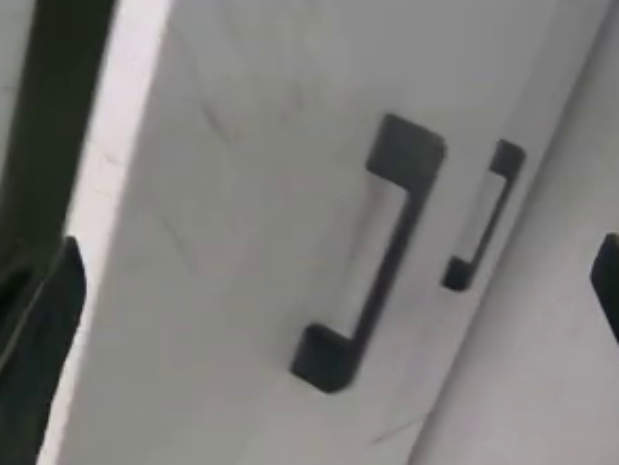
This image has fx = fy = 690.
Seen from the camera, the spot at x=115, y=447 lies at a depth of 0.268 metres.
The distance from the spot at x=413, y=366 to the spot at x=148, y=41 is 0.327 metres.
The picture puts the spot at x=413, y=366 at a depth of 0.478 metres.
